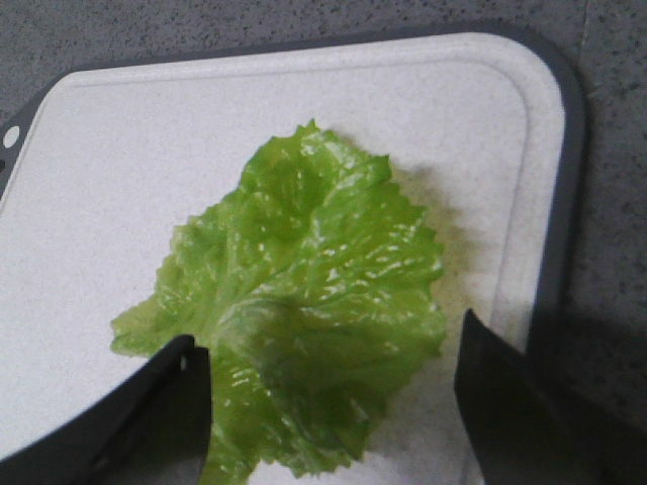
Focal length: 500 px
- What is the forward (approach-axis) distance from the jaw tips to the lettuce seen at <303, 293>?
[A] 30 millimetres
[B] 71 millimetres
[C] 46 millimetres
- A
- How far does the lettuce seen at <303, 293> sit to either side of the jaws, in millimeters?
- 8 millimetres to the left
